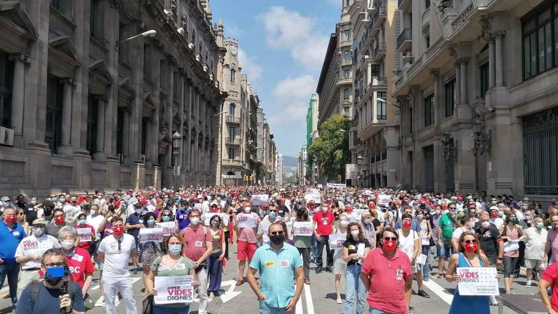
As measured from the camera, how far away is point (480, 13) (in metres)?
23.1

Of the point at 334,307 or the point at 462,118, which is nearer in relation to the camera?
the point at 334,307

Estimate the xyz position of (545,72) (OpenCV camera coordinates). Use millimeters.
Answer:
(11055, -3518, 19786)

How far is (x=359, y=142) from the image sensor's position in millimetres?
66097

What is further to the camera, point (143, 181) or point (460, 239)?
point (143, 181)

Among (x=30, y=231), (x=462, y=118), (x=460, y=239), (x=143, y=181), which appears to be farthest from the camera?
(x=143, y=181)

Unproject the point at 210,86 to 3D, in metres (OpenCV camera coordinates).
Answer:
(-8.84, -9.07, 61.88)

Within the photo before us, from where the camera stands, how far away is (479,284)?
18.2 feet

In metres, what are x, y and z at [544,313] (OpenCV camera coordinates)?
(3.77, 2.23, 6.78)

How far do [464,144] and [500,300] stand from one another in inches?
804

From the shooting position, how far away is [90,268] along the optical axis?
709 centimetres

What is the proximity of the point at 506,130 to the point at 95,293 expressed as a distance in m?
19.4

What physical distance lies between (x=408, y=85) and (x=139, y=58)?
20.8 meters

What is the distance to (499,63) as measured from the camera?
2306 centimetres

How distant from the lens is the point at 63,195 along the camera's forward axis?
721 inches

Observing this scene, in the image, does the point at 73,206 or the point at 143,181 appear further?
the point at 143,181

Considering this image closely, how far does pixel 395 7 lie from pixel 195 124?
2411 centimetres

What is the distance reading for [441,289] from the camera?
11095 millimetres

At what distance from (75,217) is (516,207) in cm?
1446

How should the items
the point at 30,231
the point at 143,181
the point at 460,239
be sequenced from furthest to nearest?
the point at 143,181, the point at 30,231, the point at 460,239

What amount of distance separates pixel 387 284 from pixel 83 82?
2247 centimetres

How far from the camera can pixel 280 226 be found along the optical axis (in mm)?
6127

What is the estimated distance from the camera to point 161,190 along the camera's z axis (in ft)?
124
